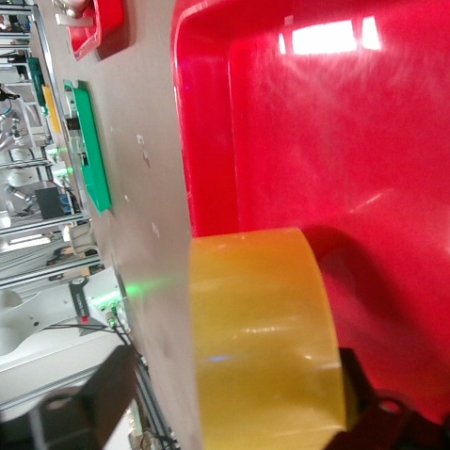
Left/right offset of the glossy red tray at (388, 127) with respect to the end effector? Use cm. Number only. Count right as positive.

+5.7

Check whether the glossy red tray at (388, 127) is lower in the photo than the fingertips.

no

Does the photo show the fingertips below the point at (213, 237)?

yes

